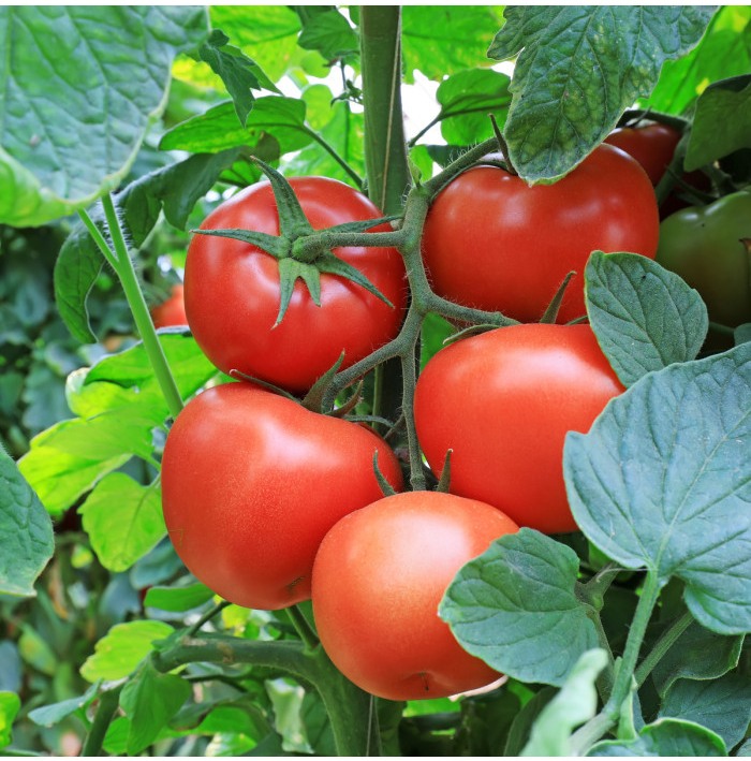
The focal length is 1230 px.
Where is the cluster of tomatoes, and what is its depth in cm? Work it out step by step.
Position in the image: (467, 401)
Opposite edges: (256, 603), (600, 148)
Size in the image = √((600 − 256)² + (603 − 148)²) = 570 px
Real size ≈ 18.0 cm
Depth = focal length × real size ÷ size in the image = 1230 × 18.0 ÷ 570 = 38.8 cm
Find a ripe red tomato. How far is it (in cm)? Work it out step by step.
Position in the image: (263, 489)
Opposite edges: (181, 556), (353, 423)
Size in the image = √((353 − 181)² + (556 − 423)²) = 217 px
Real size ≈ 6.9 cm
Depth = focal length × real size ÷ size in the image = 1230 × 6.9 ÷ 217 = 39.1 cm
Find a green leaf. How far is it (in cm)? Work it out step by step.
Position in the image: (583, 74)
Opposite edges: (505, 136), (713, 8)
Size in the image = √((713 − 505)² + (136 − 8)²) = 244 px
Real size ≈ 7.2 cm
Depth = focal length × real size ÷ size in the image = 1230 × 7.2 ÷ 244 = 36.3 cm
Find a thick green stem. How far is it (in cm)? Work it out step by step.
Position in the image: (141, 311)
Opposite edges: (104, 198), (177, 414)
Size in the image = √((177 − 104)² + (414 − 198)²) = 228 px
Real size ≈ 8.7 cm
Depth = focal length × real size ÷ size in the image = 1230 × 8.7 ÷ 228 = 46.9 cm
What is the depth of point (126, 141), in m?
0.316
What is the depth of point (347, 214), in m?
0.423
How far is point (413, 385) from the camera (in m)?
0.408
